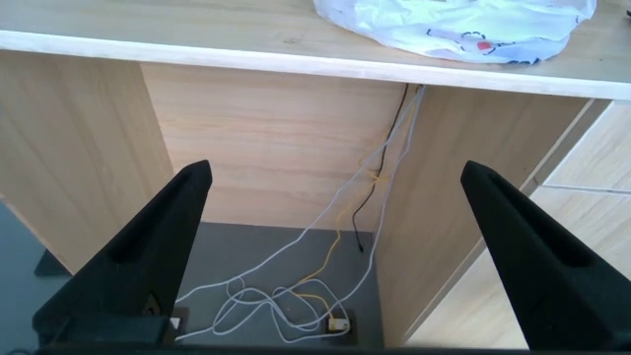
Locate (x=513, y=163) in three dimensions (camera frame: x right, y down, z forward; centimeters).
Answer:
(30.7, -3.3, 48.3)

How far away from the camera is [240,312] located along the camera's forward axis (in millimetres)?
1128

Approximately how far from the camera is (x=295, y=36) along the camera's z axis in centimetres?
36.5

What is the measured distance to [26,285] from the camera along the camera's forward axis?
1092 millimetres

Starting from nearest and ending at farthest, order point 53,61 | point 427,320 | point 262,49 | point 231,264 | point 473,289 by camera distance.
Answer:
point 262,49, point 53,61, point 473,289, point 427,320, point 231,264

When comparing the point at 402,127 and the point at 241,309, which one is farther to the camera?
the point at 241,309

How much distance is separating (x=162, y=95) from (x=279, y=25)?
59.9cm

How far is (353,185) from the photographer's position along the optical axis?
110.4 centimetres

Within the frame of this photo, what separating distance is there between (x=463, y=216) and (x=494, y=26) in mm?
387

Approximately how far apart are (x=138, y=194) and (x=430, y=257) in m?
0.798

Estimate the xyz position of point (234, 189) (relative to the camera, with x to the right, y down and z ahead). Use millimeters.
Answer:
(-288, 19, 1152)

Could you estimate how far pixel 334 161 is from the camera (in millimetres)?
1014

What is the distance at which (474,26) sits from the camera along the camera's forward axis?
32.6cm

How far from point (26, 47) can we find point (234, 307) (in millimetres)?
987

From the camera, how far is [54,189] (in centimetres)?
59.4

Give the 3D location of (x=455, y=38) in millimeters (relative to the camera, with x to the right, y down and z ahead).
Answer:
(152, -156, 335)

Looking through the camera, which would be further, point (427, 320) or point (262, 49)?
point (427, 320)

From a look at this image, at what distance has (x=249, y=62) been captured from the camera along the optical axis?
34.0 cm

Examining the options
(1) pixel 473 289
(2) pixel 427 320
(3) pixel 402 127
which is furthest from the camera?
(3) pixel 402 127

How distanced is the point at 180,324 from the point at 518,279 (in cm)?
121.6

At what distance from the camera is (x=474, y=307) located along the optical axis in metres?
0.703

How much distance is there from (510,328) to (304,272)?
0.686 m
